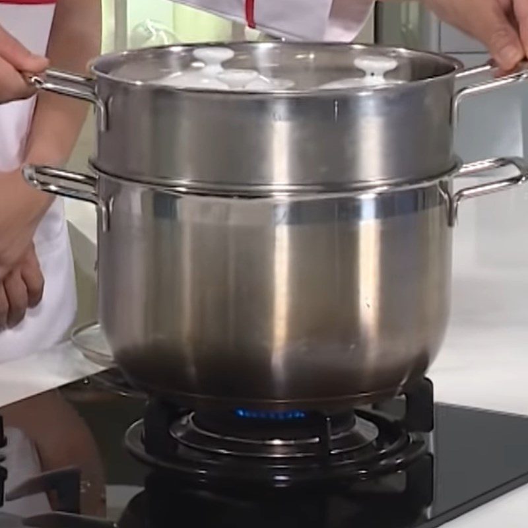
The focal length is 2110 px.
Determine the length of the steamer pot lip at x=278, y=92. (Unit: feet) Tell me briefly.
About 0.9ft.

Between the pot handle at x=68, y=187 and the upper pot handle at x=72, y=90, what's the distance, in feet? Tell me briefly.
I get 0.4ft.

